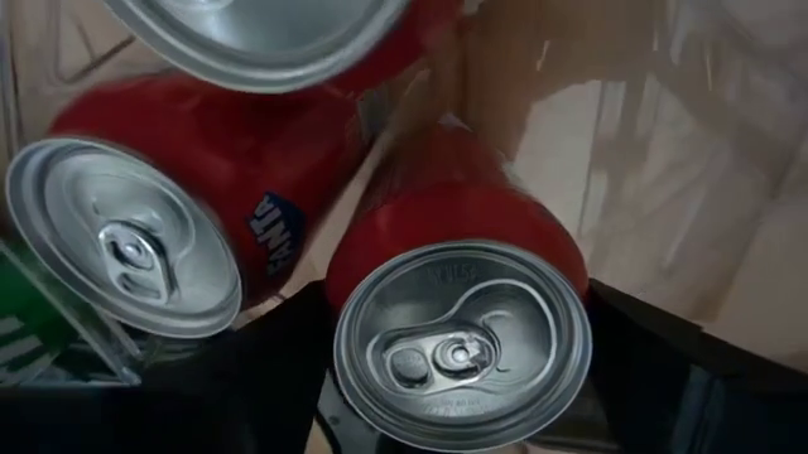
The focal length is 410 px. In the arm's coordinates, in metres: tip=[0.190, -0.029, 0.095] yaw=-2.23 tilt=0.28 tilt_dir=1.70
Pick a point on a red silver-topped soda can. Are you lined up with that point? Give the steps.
Red silver-topped soda can: pixel (456, 281)
Going straight down, the gripper lands at: (472, 158)
Error right in the picture: about 0.004 m
Error up in the picture: about 0.023 m (measured parallel to the ground, though from here the point appears below the landing spot)
Picture right, in the arm's axes = (cos(yaw), sin(yaw)) = (cos(-2.23), sin(-2.23)) = (-0.612, -0.790)
Picture up, in the arm's axes = (-sin(yaw), cos(yaw)) = (0.790, -0.612)
Move = error right * picture right + error up * picture up = 0.004 * (-0.612, -0.790) + 0.023 * (0.790, -0.612) = (0.016, -0.017) m
New position = tip + move = (0.190, -0.029) + (0.016, -0.017) = (0.206, -0.046) m
Length of the move = sqrt(0.016^2 + (-0.017)^2) = 0.023 m
Lined up (within 0.02 m)? 0.023 >= 0.02, so no
